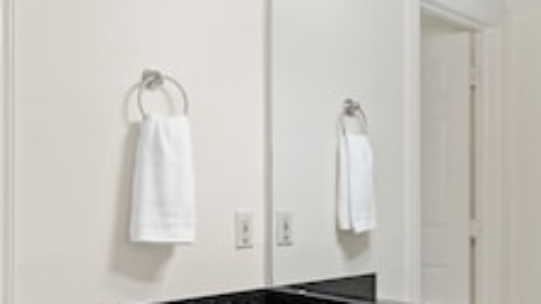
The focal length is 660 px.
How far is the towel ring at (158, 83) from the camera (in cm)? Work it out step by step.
Edge pixels: (136, 93), (187, 93)
True size ≈ 13.8 cm
Size in pixels = 187 − 136 = 51 px
Distance from the camera = focal length × true size / size in pixels = 660 × 13.8 / 51 = 178.6 cm
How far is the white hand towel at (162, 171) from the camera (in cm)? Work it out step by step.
Edge pixels: (163, 114), (163, 245)
True size ≈ 34.5 cm
Size in pixels = 245 − 114 = 131 px
Distance from the camera = focal length × true size / size in pixels = 660 × 34.5 / 131 = 173.8 cm
